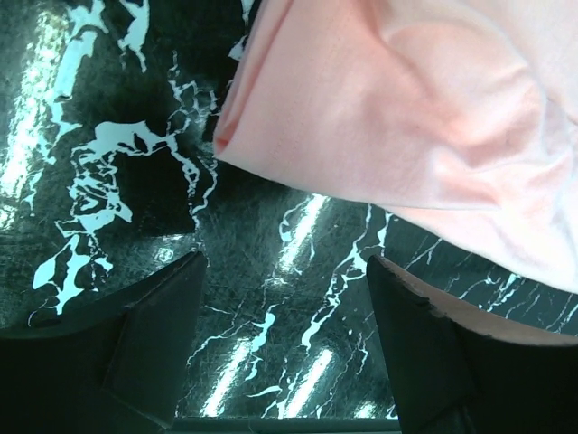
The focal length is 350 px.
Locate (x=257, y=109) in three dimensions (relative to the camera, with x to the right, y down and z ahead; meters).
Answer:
(-0.012, -0.042, 0.132)

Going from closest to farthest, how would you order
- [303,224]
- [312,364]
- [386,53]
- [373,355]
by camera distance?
[386,53] → [303,224] → [312,364] → [373,355]

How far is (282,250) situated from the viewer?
0.612ft

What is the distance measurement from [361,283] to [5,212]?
18.0 centimetres

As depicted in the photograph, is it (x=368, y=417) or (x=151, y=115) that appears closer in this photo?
(x=151, y=115)

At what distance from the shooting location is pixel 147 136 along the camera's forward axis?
0.455 feet

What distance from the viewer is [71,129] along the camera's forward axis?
12.8 cm

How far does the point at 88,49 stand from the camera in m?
0.120

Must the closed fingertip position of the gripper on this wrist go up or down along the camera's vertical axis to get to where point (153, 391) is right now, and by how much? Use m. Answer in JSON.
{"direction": "down", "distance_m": 0.029}

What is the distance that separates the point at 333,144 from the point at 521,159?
0.106 meters

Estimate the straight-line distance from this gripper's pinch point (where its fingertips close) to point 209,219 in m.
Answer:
0.043

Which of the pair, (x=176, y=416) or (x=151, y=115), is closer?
(x=151, y=115)

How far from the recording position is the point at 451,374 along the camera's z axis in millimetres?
76

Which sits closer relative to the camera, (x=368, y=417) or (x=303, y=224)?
(x=303, y=224)

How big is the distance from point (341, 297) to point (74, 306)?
0.469 feet

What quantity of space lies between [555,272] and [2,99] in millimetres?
364

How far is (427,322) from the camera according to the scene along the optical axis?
0.089 metres

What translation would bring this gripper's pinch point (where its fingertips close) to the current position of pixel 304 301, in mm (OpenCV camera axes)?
(10, 29, 59)

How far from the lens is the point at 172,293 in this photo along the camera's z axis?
0.112 meters

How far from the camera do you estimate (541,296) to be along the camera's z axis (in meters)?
0.309

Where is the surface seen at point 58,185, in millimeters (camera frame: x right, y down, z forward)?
(-90, -13, 135)

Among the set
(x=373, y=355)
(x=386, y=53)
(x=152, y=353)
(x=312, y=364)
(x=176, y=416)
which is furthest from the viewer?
(x=373, y=355)

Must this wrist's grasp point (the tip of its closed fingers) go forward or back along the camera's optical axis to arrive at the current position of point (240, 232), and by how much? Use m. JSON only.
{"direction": "forward", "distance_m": 0.023}

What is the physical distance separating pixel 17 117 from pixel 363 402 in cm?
28.6

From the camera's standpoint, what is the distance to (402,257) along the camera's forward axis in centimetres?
22.2

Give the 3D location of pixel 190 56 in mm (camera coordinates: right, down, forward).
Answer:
(-38, -62, 132)
